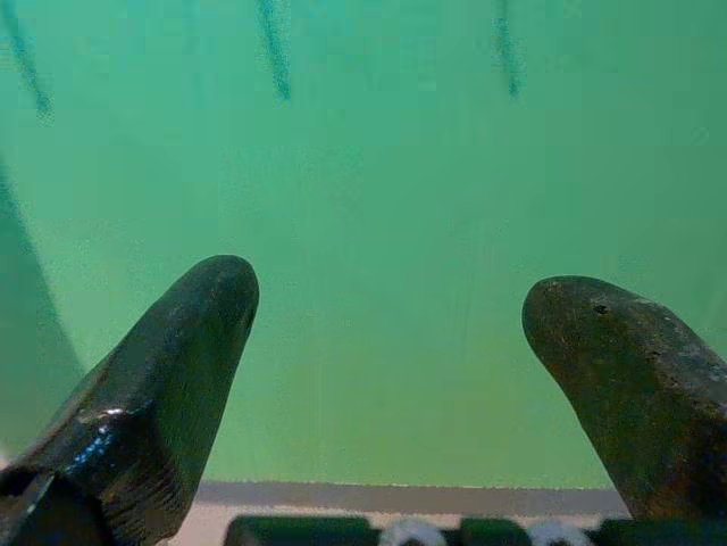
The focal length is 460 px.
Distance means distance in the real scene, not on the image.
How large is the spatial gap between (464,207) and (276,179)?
0.087 meters

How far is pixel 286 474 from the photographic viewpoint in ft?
0.964

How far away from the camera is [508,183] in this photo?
20.8cm

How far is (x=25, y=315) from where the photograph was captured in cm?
24.8

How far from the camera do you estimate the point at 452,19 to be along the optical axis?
0.181 meters

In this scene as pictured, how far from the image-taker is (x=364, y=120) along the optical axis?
19.8cm

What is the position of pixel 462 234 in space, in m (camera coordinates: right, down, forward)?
(0.047, -0.016, 0.219)

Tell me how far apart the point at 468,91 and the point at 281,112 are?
0.080m

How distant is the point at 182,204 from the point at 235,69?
67 mm

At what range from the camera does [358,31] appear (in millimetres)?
183

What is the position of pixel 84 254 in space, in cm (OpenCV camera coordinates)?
(-14.0, -0.7, 23.0)

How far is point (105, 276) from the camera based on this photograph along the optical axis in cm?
23.5

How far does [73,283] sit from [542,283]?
23.6 cm

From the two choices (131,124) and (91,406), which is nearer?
(91,406)

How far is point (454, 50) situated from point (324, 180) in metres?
0.077

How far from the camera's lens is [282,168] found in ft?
0.683

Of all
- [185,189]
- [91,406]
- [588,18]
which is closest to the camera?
[91,406]

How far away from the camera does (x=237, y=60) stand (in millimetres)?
189

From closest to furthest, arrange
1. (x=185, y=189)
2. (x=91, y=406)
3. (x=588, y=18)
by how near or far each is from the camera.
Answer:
1. (x=91, y=406)
2. (x=588, y=18)
3. (x=185, y=189)

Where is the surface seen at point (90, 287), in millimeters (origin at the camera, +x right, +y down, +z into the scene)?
(-142, 10, 238)

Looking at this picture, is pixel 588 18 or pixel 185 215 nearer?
pixel 588 18

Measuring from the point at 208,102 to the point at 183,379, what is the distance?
0.533 feet

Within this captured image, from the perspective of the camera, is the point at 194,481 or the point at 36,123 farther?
the point at 36,123
